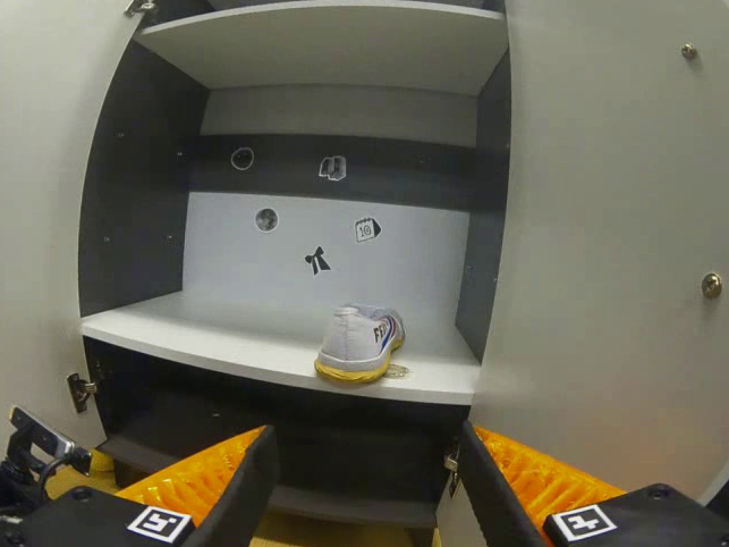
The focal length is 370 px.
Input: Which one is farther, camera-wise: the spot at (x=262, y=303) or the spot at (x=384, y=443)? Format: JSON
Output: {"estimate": "spot at (x=262, y=303)"}
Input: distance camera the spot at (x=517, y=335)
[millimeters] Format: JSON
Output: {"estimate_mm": 247}
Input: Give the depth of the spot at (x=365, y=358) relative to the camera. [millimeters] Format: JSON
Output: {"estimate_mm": 313}
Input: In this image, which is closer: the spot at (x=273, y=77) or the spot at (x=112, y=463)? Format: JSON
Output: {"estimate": "spot at (x=112, y=463)"}
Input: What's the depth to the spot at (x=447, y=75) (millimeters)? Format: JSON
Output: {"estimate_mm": 470}
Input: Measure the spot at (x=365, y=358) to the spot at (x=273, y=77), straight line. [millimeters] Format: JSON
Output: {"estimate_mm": 533}
